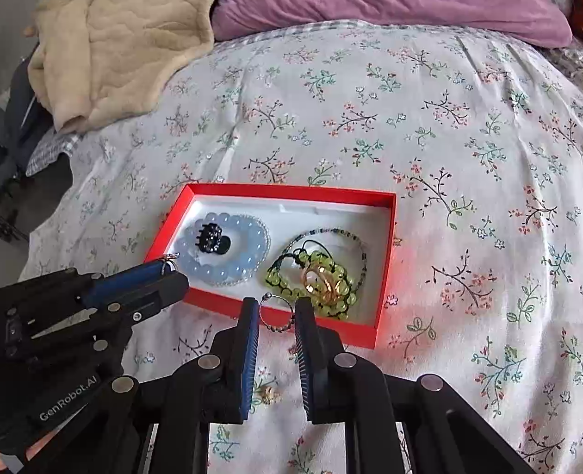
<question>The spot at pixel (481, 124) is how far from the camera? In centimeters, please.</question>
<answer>24.2 cm</answer>
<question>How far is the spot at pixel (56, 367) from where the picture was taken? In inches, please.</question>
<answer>3.3 in</answer>
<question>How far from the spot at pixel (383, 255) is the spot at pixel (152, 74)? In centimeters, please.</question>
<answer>55.8 cm</answer>
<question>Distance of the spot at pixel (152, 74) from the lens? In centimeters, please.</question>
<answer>46.0 cm</answer>
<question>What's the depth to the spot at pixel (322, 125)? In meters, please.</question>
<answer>0.309 m</answer>
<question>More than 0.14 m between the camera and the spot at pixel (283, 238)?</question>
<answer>Yep</answer>
